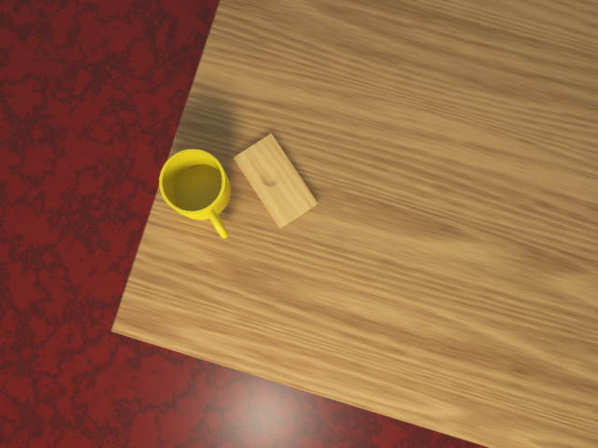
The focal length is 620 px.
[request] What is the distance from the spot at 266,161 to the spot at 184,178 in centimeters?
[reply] 11
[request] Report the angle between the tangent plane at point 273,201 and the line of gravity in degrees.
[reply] 90
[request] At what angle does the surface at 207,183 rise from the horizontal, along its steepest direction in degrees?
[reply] 0
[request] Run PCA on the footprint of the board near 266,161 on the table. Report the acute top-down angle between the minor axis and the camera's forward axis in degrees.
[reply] 57
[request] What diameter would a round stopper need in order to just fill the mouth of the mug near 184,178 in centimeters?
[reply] 7
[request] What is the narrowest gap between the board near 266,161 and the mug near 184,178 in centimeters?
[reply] 2
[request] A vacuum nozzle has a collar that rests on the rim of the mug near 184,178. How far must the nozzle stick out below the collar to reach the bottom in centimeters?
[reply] 7
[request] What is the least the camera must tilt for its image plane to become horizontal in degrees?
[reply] 6
